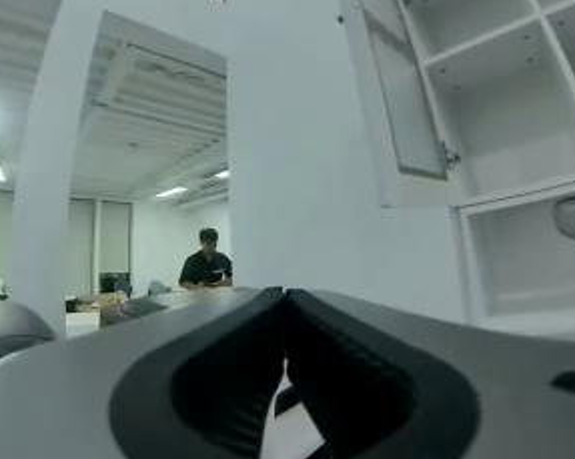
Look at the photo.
1. Depth of the cabinet door near x=393, y=77 from the viewer? Tell me briefly.
1.5 feet from the camera.
2. Depth of the spot at pixel x=295, y=55 from the viewer? Tell me briefly.
4.0 feet from the camera.
3. Depth of the spot at pixel x=241, y=163 from the viewer? Tell me briefly.
5.0 feet from the camera.
4. Depth of the spot at pixel x=87, y=189 from the viewer? Tell me briefly.
16.6 feet from the camera.
5. Depth of the spot at pixel x=409, y=141 from the viewer? Tell me briefly.
1.4 feet from the camera.
